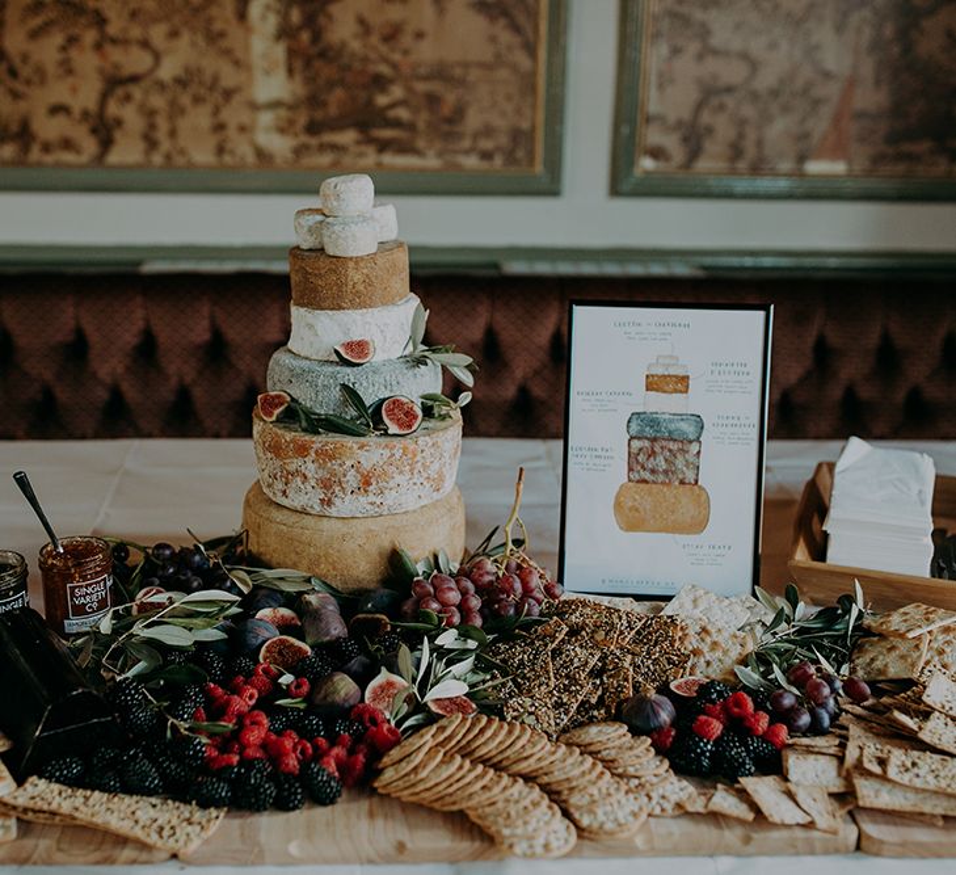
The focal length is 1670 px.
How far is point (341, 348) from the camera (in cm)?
167.2
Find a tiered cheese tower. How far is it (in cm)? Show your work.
Pixel: (333, 466)
Endpoints: (349, 179), (353, 588)
Span in the image = √((353 − 349)² + (588 − 179)²) = 409 px
Actual span ≈ 41.2 cm
Depth = focal length × actual span ÷ span in the image = 1670 × 41.2 ÷ 409 = 168.2 cm
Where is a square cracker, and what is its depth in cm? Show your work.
Pixel: (707, 608)
Endpoints: (670, 600), (749, 617)
Span in the image = √((749 − 670)² + (617 − 600)²) = 81 px
Actual span ≈ 8.0 cm
Depth = focal length × actual span ÷ span in the image = 1670 × 8.0 ÷ 81 = 164.9 cm
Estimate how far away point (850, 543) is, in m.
1.731
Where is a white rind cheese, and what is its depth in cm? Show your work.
Pixel: (357, 467)
Endpoints: (260, 470), (457, 467)
Span in the image = √((457 − 260)² + (470 − 467)²) = 197 px
Actual span ≈ 19.8 cm
Depth = focal length × actual span ÷ span in the image = 1670 × 19.8 ÷ 197 = 167.8 cm
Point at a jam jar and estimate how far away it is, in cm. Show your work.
Pixel: (76, 583)
Endpoints: (68, 635), (83, 535)
Span in the image = √((83 − 68)² + (635 − 535)²) = 101 px
Actual span ≈ 9.8 cm
Depth = focal length × actual span ÷ span in the image = 1670 × 9.8 ÷ 101 = 162.0 cm
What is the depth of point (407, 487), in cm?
168.8
